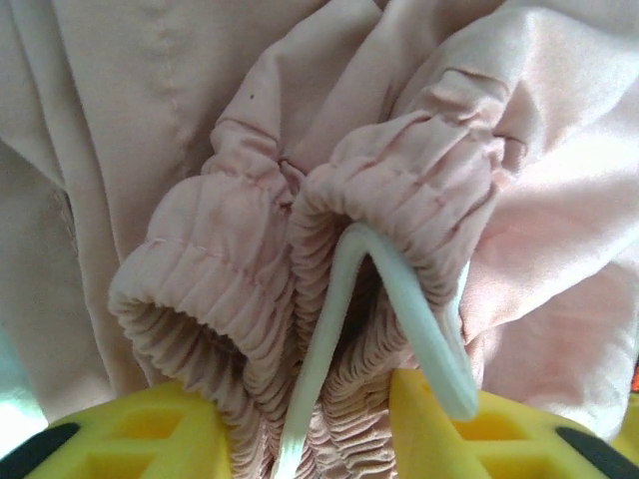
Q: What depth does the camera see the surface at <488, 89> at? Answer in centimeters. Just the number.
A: 7.6
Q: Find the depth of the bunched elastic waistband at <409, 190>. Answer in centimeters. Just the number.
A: 6.5
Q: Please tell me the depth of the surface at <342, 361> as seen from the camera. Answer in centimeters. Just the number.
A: 8.3
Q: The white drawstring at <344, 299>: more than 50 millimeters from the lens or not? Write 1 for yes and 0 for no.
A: 1
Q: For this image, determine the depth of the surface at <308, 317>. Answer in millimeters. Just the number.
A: 79
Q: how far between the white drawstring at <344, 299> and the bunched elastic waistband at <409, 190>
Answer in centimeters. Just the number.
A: 2.3
